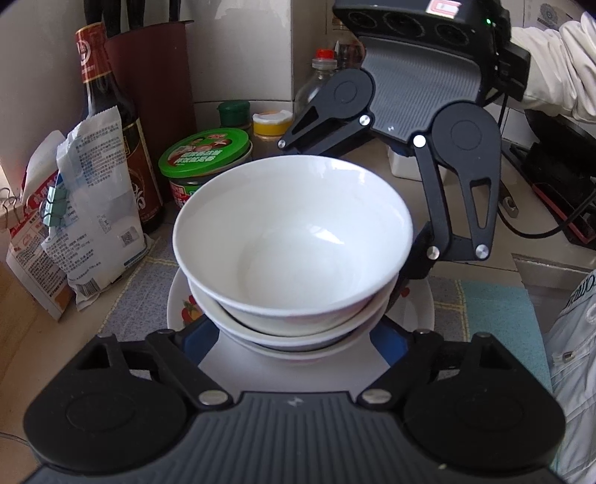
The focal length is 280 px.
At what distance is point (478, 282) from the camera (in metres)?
0.24

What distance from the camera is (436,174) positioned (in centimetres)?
13.3

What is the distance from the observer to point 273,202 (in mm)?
161

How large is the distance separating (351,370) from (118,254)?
0.23 m

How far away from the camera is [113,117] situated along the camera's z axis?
18.9 cm

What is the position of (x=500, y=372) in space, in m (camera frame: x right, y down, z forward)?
(0.058, 0.035, 0.056)

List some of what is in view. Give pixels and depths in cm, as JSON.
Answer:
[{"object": "white bowl", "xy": [298, 238], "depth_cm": 16.6}, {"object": "grey checked mat", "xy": [137, 293], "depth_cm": 22.9}, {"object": "green-lidded tin", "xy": [205, 152], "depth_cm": 26.4}, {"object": "knife block", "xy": [156, 86], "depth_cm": 24.6}, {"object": "teal cloth", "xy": [495, 317], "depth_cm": 20.9}, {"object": "soy sauce bottle", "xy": [144, 171], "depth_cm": 25.0}]

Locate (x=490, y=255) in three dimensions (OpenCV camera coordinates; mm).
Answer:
(230, 7, 268)

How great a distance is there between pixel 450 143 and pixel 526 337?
20.8cm

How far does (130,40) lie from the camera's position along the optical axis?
0.19 meters

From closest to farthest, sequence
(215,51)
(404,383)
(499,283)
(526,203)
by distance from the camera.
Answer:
1. (404,383)
2. (499,283)
3. (215,51)
4. (526,203)

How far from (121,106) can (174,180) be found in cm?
9.8

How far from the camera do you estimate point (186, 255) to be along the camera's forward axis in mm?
108

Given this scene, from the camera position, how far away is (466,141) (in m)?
0.12

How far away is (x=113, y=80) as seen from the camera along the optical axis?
0.19m

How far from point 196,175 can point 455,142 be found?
0.22 meters

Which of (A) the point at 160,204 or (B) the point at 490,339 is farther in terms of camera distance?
(A) the point at 160,204

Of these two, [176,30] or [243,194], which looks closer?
[243,194]
